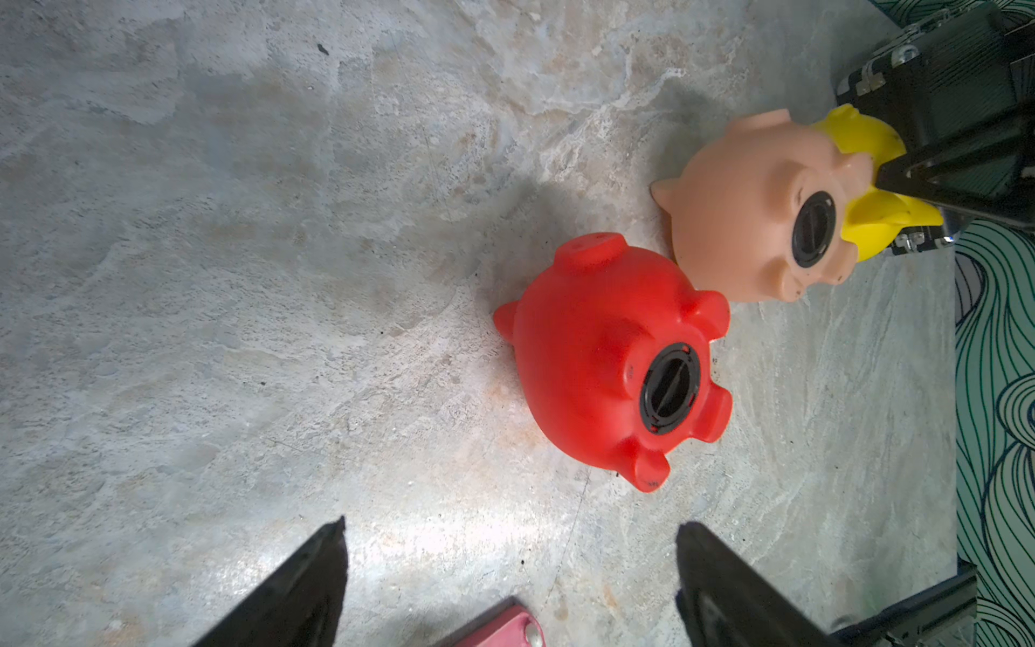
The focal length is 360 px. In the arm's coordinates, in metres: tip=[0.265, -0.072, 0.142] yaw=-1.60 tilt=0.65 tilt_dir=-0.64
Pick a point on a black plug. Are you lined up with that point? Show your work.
Black plug: at (813, 229)
Going straight down, the gripper lands at: (421, 431)
Gap right in the picture ≈ 0.223 m
Gap up in the picture ≈ 0.114 m
Picture right, in the arm's axes = (cos(yaw), sin(yaw)) = (cos(-1.60), sin(-1.60)) = (-0.029, -1.000)
Picture up, in the arm's axes = (-sin(yaw), cos(yaw)) = (1.000, -0.029)
Move = gap right × picture right + gap up × picture up = 0.223 × (-0.029, -1.000) + 0.114 × (1.000, -0.029) = (0.108, -0.226) m
Target = tip + move = (0.265, -0.072) + (0.108, -0.226) = (0.373, -0.298) m
Length of the move = √(0.108² + (-0.226)²) = 0.250 m
Lined up (within 0.02 m)? 0.250 ≥ 0.02, so no
